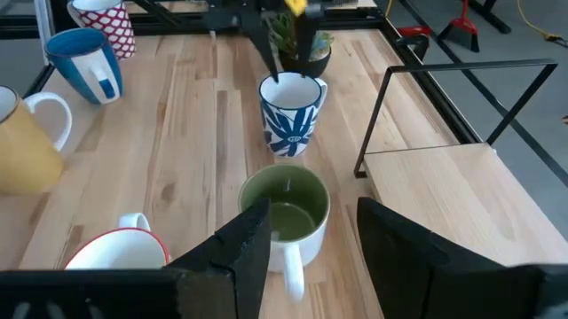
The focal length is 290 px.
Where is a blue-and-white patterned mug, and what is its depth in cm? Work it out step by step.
Position in the image: (293, 97)
Edge pixels: (276, 154), (297, 74)
Span in the image = √((297 - 276)² + (154 - 74)²) = 83 px
Real span ≈ 12.2 cm
Depth = focal length · real span / span in the image = 290 · 12.2 / 83 = 42.6 cm
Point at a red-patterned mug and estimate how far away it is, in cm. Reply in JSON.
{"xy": [101, 14], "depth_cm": 50.8}
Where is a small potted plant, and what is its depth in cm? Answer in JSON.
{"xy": [280, 23], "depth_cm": 51.3}
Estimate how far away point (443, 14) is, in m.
2.81
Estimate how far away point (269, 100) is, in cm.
40.0
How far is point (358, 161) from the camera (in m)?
0.41
